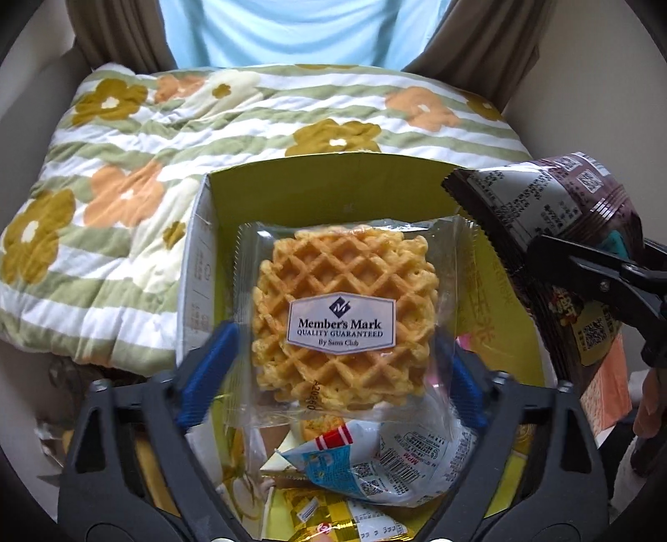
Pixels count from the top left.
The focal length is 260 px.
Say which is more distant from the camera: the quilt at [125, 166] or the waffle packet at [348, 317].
That's the quilt.
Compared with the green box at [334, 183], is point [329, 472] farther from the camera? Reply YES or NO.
NO
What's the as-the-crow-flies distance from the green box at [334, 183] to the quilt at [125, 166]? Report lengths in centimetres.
It's about 68.1 cm.
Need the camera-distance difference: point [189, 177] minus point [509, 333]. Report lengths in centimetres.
by 35.4 cm
